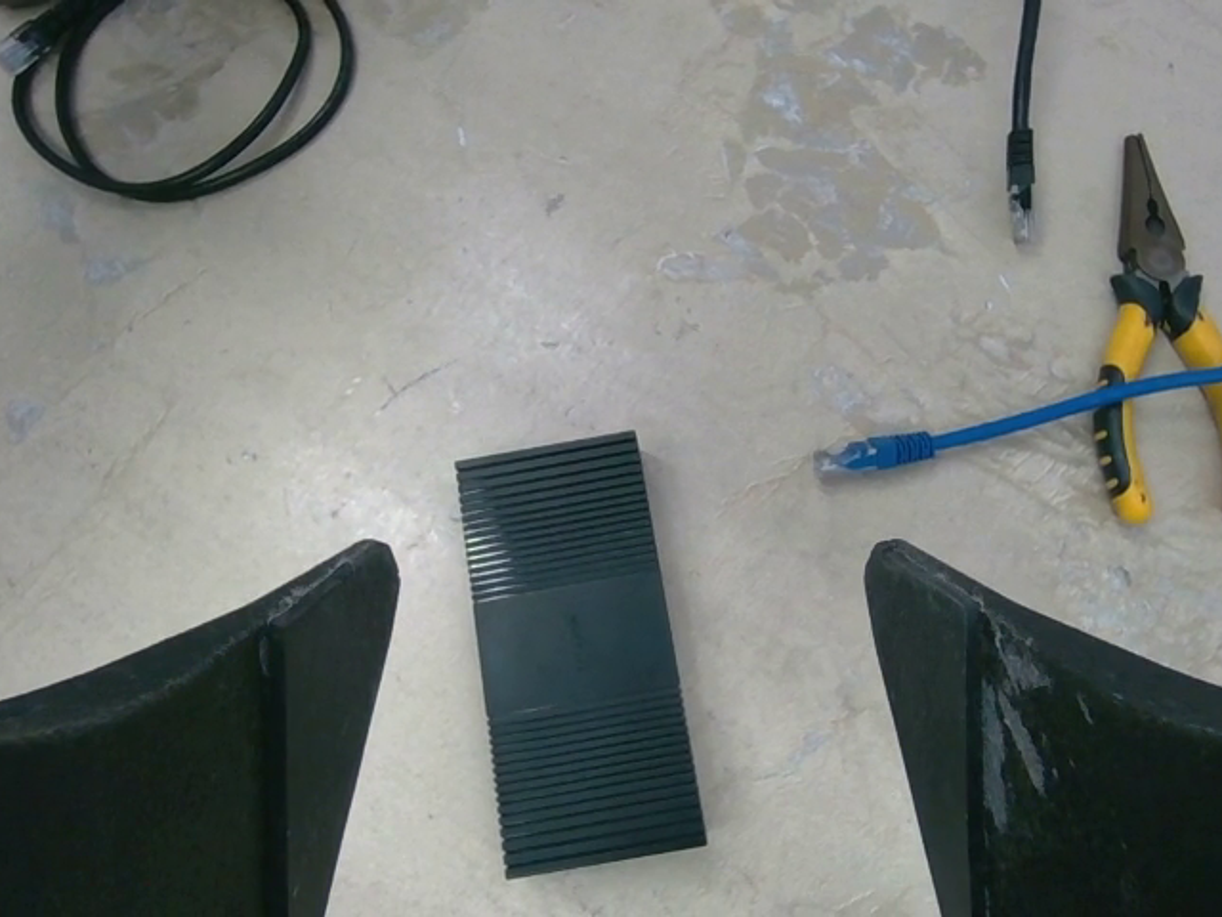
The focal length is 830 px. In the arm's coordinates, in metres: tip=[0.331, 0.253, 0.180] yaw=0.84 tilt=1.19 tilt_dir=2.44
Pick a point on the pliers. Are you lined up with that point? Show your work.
Pliers: pixel (1156, 287)
Spot straight below the gripper: (653, 700)
Error right in the image ~ 0.194 m
Error up in the image ~ 0.152 m
Image right, in the arm's axes = (cos(yaw), sin(yaw)) = (cos(0.84), sin(0.84)) = (0.667, 0.745)
Image up, in the arm's axes = (-sin(yaw), cos(yaw)) = (-0.745, 0.667)
Move = error right * image right + error up * image up = 0.194 * (0.667, 0.745) + 0.152 * (-0.745, 0.667) = (0.016, 0.246) m
New position = tip + move = (0.331, 0.253) + (0.016, 0.246) = (0.347, 0.499) m
Distance to move = sqrt(0.016**2 + 0.246**2) = 0.247 m
Lined up (within 0.02 m)? 0.247 >= 0.02, so no
